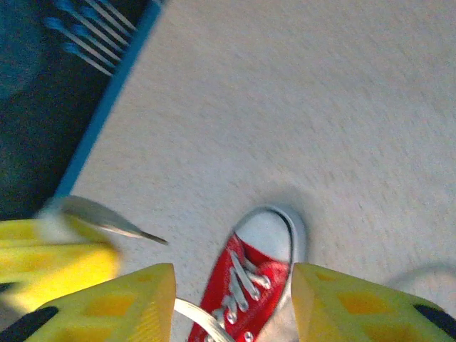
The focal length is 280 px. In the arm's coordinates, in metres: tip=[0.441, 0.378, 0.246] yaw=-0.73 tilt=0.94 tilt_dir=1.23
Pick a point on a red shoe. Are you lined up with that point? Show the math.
Red shoe: at (246, 282)
Going straight down, the gripper lands at: (334, 282)
Error right in the picture ~ -0.079 m
Error up in the picture ~ 0.001 m
Picture right, in the arm's axes = (cos(yaw), sin(yaw)) = (cos(-0.73), sin(-0.73)) = (0.745, -0.667)
Picture up, in the arm's axes = (-sin(yaw), cos(yaw)) = (0.667, 0.745)
Move = error right * picture right + error up * picture up = -0.079 * (0.745, -0.667) + 0.001 * (0.667, 0.745) = (-0.058, 0.053) m
Target = tip + move = (0.441, 0.378) + (-0.058, 0.053) = (0.383, 0.431) m
Distance to move = sqrt((-0.058)**2 + 0.053**2) = 0.079 m
Lined up (within 0.02 m)? 0.079 >= 0.02, so no
